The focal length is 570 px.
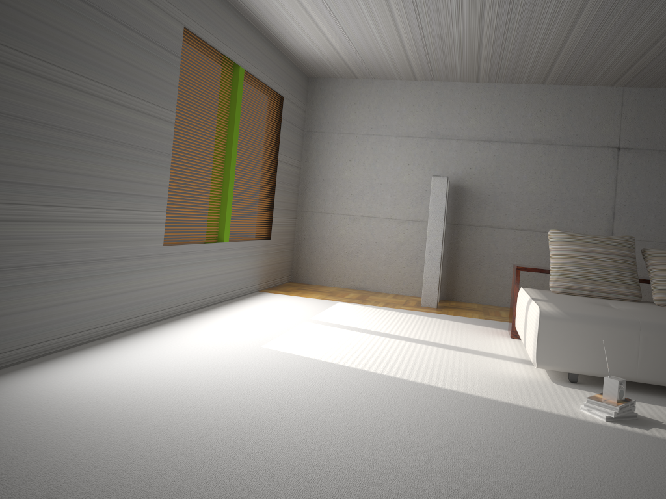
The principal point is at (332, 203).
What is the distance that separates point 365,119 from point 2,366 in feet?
20.3

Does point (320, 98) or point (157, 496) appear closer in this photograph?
point (157, 496)

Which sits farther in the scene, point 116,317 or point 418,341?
point 418,341

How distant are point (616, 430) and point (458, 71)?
17.9 ft

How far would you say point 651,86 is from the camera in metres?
7.65

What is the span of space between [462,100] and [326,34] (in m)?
2.58

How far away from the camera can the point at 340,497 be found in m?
2.17

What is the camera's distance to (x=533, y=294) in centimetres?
507

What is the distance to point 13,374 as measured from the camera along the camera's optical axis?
10.7ft

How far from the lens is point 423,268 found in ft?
27.2

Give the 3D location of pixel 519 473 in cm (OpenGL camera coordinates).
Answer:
(82, -119, -253)

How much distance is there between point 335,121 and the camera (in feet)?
28.5

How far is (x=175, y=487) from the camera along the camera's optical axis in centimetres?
213

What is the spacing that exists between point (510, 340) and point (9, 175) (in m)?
4.52

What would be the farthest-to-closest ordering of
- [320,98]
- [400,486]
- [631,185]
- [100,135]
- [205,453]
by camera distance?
[320,98] > [631,185] > [100,135] > [205,453] > [400,486]

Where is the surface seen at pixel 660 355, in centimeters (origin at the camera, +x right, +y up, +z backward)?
(226, -105, -397)

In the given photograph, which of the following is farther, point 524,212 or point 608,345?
point 524,212

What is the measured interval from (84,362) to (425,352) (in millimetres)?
2597

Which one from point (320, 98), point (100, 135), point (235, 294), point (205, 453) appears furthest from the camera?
point (320, 98)

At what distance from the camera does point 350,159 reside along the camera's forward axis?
862 cm

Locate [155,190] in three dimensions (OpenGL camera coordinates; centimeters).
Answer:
(-148, 11, -480)

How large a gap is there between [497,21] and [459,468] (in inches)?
179

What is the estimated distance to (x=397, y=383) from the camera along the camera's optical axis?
12.3 ft
